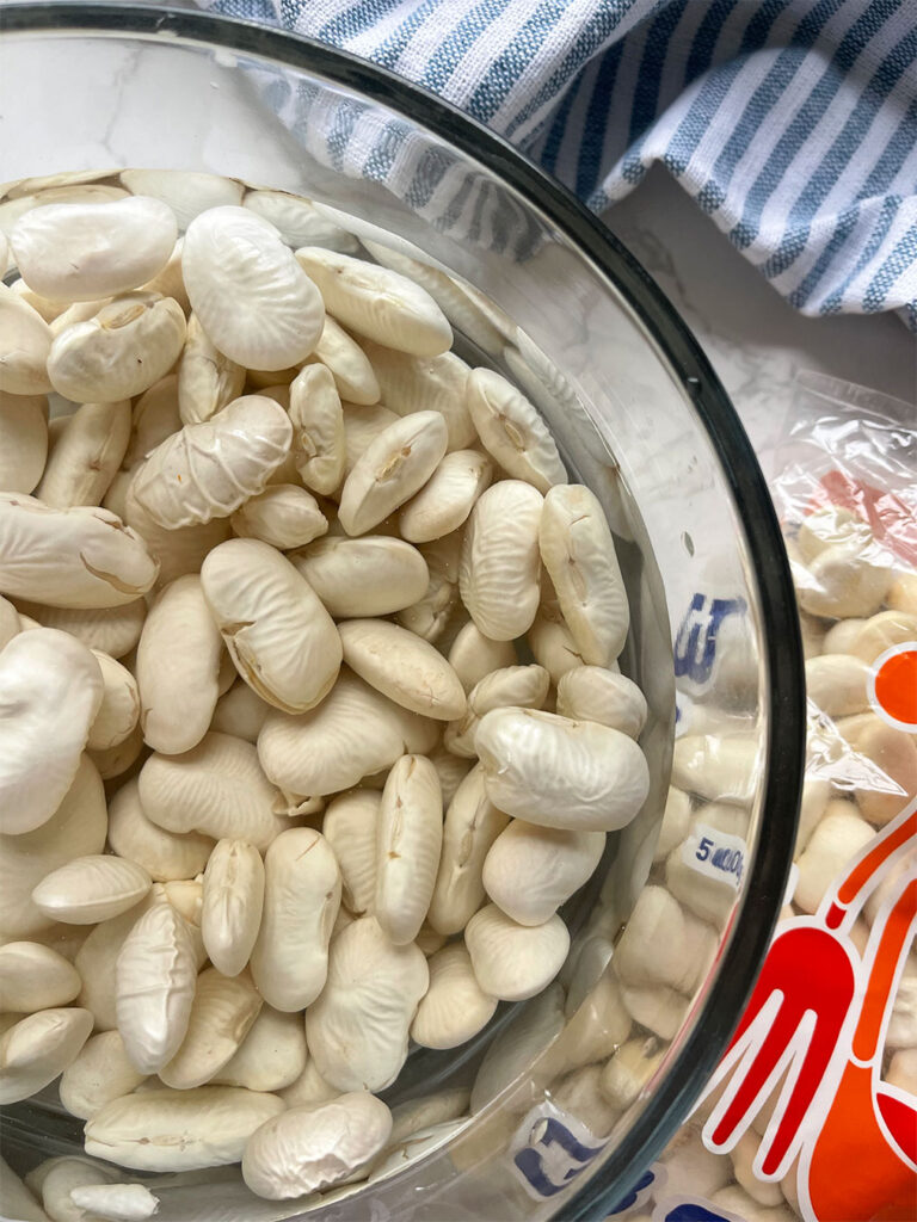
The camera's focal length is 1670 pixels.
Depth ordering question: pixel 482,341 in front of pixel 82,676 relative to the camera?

No.

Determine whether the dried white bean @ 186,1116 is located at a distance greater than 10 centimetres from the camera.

Yes.

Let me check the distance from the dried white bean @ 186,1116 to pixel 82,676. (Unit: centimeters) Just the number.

6.1

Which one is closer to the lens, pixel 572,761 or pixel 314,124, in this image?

pixel 572,761

